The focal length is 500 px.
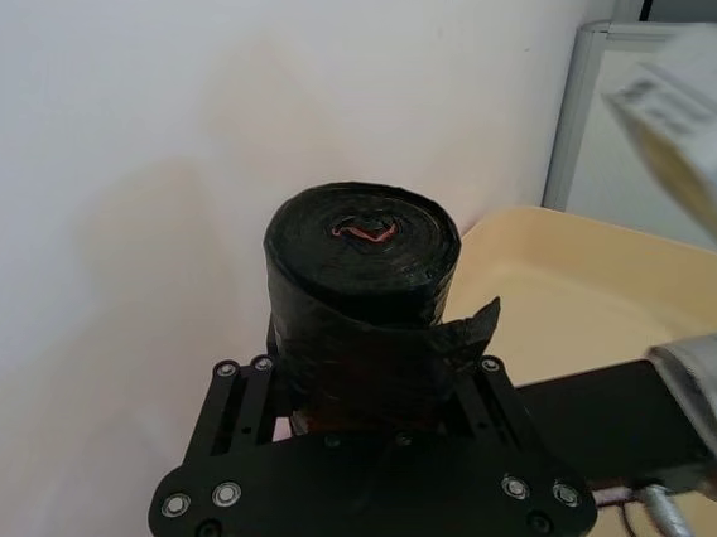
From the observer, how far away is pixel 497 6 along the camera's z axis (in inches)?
16.65

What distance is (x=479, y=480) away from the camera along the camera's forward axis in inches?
4.21

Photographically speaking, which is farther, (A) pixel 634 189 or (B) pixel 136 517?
(A) pixel 634 189

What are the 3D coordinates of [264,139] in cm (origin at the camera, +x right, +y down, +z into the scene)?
(-4.4, -6.0, 23.0)

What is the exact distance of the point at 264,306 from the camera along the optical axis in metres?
0.27

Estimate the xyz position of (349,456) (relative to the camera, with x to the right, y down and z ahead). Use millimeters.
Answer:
(-2, 43, 112)

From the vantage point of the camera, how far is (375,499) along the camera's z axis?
10.2 cm

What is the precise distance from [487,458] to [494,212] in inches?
18.22

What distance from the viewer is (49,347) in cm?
16.7

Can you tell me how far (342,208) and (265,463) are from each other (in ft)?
0.22

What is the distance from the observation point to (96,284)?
0.576 ft

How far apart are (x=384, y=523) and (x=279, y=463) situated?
0.03m

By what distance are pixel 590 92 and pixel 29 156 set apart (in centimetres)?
71.1

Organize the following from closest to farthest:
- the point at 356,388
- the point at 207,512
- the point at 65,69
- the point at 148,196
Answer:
the point at 207,512, the point at 356,388, the point at 65,69, the point at 148,196

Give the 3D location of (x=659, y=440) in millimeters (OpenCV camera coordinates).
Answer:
(94, 54, 157)

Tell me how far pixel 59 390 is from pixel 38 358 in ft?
0.06

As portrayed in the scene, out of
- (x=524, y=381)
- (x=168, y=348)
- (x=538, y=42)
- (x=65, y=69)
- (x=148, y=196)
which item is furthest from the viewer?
(x=538, y=42)

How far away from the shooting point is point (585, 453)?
155mm

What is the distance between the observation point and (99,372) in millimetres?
187

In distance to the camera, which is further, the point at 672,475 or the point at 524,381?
the point at 524,381

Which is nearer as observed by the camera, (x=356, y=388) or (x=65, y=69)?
(x=356, y=388)

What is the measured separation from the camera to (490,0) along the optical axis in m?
0.41

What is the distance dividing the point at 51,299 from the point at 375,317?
0.12m
